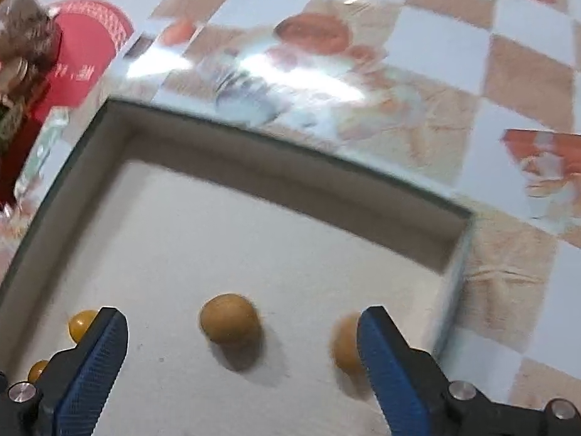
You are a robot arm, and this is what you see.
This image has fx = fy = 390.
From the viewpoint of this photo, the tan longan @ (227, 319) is 159 mm away.
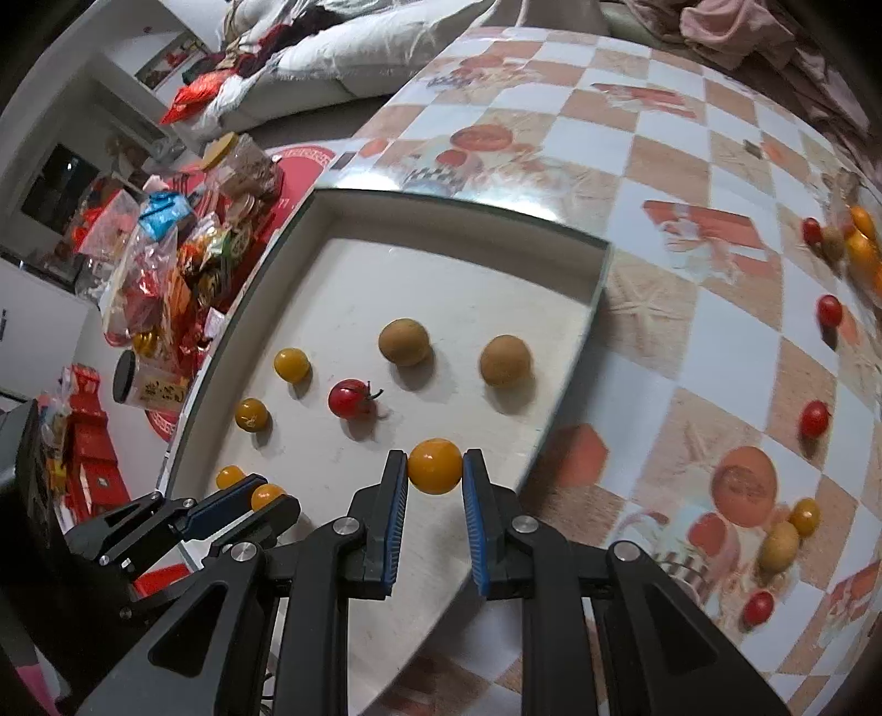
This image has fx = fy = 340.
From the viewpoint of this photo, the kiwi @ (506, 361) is 150 mm away.
